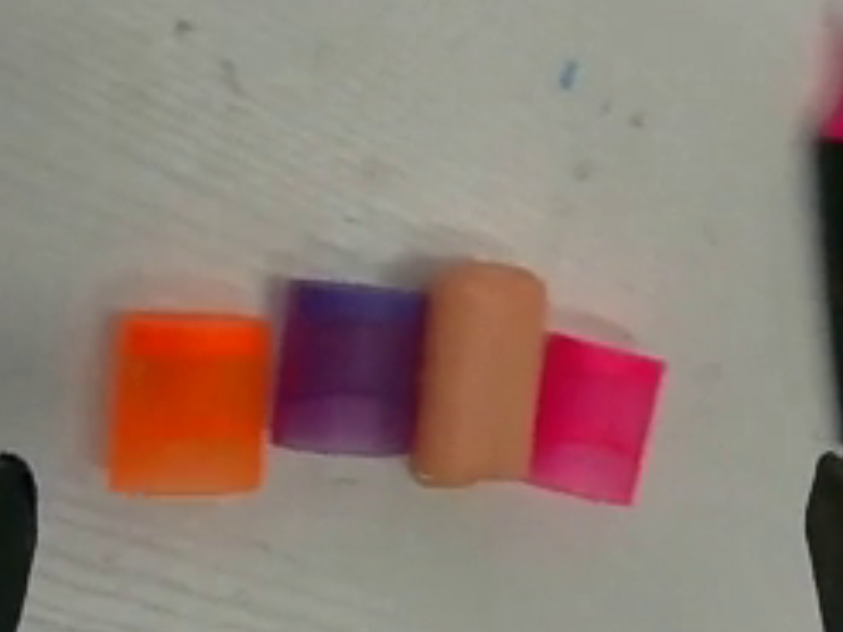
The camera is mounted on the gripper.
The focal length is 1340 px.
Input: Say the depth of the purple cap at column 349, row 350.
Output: The camera is 24.1cm from the purple cap at column 349, row 350.
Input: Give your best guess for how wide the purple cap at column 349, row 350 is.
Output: 2.5cm
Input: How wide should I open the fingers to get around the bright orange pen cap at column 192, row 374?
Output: I'd put it at 2.6cm.
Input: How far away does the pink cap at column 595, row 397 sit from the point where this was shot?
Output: I'd estimate 26.3cm.
